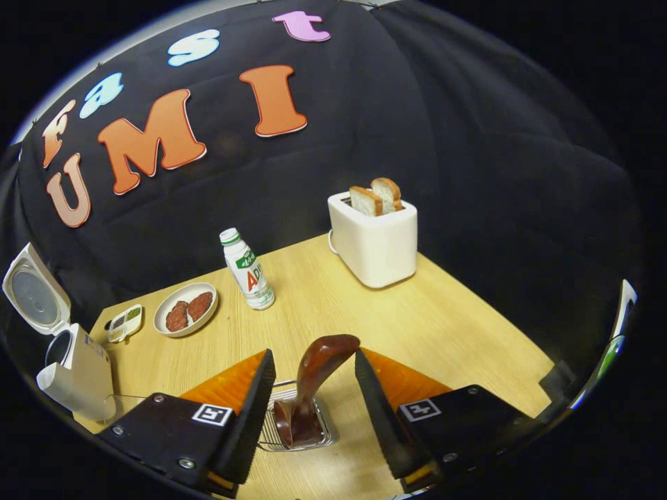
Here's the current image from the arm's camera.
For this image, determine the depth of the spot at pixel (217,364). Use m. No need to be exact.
0.31 metres

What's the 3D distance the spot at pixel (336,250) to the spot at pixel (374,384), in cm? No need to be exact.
48 centimetres

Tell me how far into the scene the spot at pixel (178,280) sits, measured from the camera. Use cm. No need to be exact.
68 centimetres

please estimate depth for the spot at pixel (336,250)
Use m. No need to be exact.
0.57 metres

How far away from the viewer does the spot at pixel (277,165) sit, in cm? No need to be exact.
60 centimetres

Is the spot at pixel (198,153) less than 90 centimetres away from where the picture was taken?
yes

